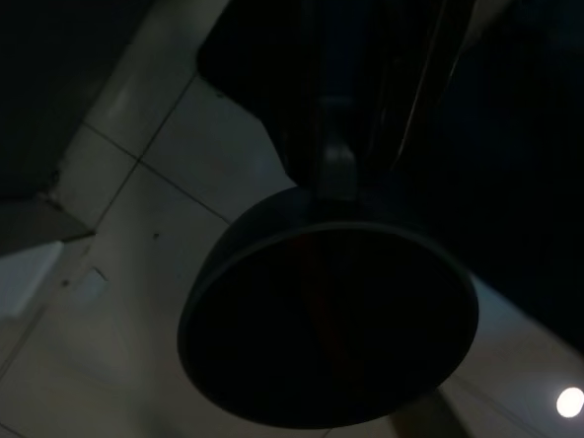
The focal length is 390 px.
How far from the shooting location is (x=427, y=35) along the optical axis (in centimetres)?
6.0

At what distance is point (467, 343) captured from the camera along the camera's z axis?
4.24 inches

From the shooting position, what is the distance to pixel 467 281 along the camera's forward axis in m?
0.09

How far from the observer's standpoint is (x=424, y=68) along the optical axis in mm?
65

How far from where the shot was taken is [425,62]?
6.4 centimetres

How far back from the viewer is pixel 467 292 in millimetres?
99
